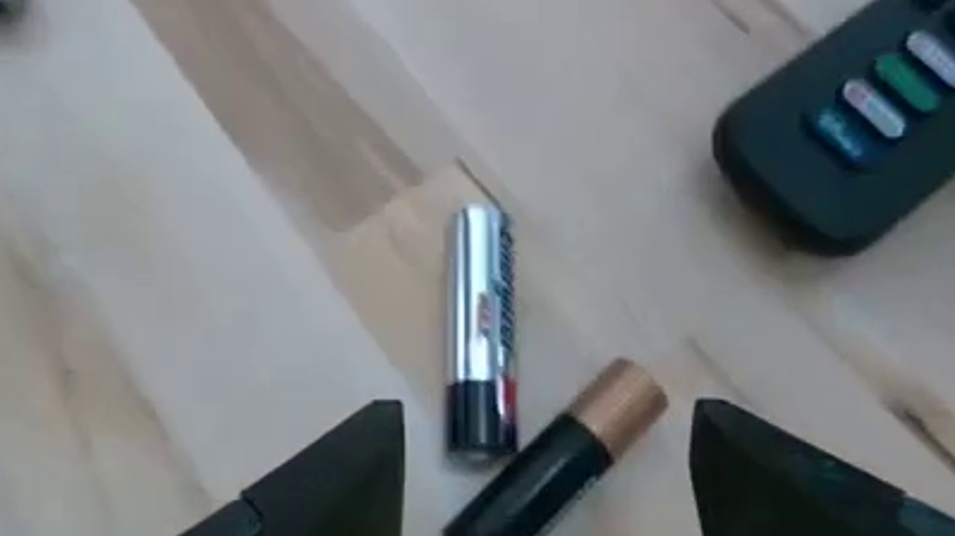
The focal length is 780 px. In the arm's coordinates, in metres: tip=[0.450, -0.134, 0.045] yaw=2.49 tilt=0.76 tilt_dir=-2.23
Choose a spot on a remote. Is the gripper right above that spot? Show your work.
Remote: at (953, 53)
Going straight down, the gripper lands at: (530, 481)
Error right in the image: about 0.093 m
Error up in the image: about 0.090 m
Image right, in the arm's axes = (cos(yaw), sin(yaw)) = (cos(2.49), sin(2.49)) = (-0.795, 0.606)
Image up, in the arm's axes = (-sin(yaw), cos(yaw)) = (-0.606, -0.795)
Move = error right * image right + error up * image up = 0.093 * (-0.795, 0.606) + 0.090 * (-0.606, -0.795) = (-0.128, -0.015) m
Goal = tip + move = (0.450, -0.134) + (-0.128, -0.015) = (0.322, -0.149) m
Length of the move = sqrt((-0.128)^2 + (-0.015)^2) = 0.129 m
Lined up (within 0.02 m)? 0.129 >= 0.02, so no
